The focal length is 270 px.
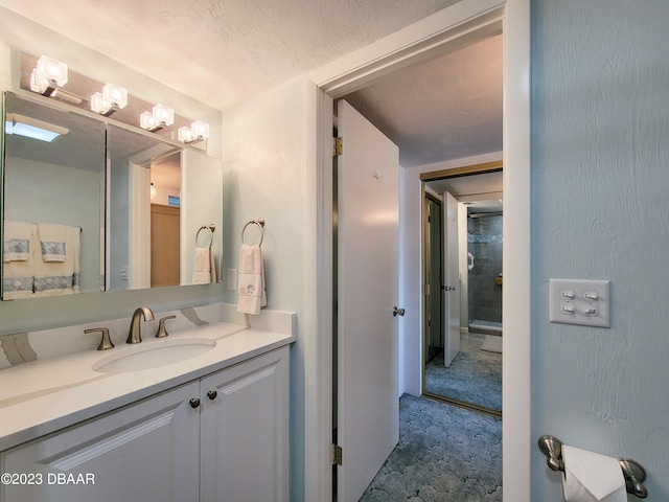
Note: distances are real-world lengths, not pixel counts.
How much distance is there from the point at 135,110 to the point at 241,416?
4.75 feet

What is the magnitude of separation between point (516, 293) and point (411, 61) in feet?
3.08

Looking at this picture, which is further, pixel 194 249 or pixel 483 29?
pixel 194 249

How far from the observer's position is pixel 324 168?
4.15 feet

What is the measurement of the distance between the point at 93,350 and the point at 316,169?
46.5 inches

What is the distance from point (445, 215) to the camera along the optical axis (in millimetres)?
2900

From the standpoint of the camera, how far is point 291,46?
1.11m

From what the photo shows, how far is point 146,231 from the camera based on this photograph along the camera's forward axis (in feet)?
4.27

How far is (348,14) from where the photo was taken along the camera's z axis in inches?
37.6

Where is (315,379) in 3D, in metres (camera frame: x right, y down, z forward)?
(-0.09, 0.58, 1.22)

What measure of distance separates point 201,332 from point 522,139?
152cm

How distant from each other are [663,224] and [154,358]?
68.7 inches

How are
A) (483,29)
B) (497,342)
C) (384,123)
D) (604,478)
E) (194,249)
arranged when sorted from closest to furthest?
(604,478), (483,29), (194,249), (384,123), (497,342)

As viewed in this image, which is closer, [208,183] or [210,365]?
[210,365]

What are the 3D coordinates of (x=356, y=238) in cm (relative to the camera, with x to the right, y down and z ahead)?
(12, -6, 144)

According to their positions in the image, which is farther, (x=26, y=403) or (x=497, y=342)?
(x=497, y=342)

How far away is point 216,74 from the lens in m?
1.29

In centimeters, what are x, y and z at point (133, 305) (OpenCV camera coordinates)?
(-93, 25, 125)

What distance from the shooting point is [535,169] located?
0.78m

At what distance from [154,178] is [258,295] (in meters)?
0.78

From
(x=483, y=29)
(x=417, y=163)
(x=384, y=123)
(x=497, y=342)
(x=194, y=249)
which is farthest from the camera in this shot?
(x=497, y=342)

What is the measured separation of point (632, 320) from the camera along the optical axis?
67 centimetres

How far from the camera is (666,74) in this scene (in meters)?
0.65
